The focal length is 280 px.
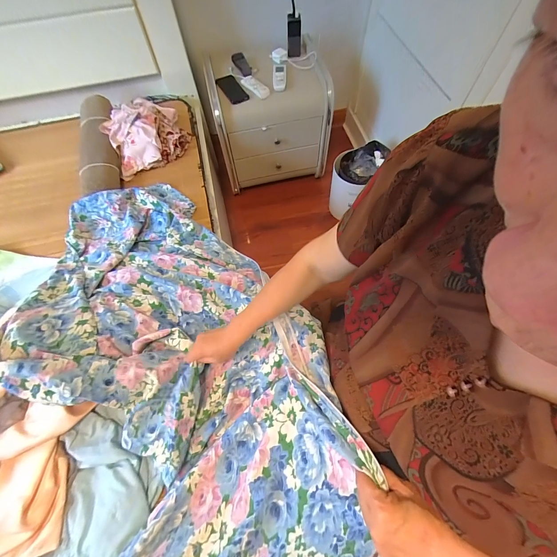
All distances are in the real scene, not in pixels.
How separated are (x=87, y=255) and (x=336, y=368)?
30.60 inches

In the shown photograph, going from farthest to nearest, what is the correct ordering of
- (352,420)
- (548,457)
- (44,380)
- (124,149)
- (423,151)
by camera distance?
(124,149)
(44,380)
(352,420)
(423,151)
(548,457)

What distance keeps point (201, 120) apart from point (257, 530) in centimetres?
148.3

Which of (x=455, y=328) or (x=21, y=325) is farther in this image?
(x=21, y=325)

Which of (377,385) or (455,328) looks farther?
(377,385)

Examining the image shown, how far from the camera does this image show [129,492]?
1.778 ft

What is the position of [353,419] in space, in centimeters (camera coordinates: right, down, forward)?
(10.6, 20.0, 39.1)

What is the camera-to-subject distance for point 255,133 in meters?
1.21

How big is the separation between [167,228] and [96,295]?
27.2 centimetres

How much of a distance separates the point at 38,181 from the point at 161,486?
108.9cm

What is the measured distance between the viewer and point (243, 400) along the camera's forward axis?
0.61 m

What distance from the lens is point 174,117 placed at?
111.0cm

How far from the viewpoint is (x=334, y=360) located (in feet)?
1.47

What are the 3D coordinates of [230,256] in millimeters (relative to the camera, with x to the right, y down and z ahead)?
(-145, -66, 835)

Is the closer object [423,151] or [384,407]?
[423,151]

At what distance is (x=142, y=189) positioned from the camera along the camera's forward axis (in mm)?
914

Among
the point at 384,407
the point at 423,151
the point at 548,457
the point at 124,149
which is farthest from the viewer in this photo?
the point at 124,149

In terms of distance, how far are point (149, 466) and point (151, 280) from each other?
16.38 inches

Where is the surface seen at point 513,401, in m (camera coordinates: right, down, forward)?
(0.180, 0.094, 0.212)

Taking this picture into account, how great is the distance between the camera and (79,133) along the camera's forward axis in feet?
3.48

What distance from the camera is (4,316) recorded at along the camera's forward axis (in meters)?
0.66

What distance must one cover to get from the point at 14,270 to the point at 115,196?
0.35m

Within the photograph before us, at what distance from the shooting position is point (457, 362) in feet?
0.82
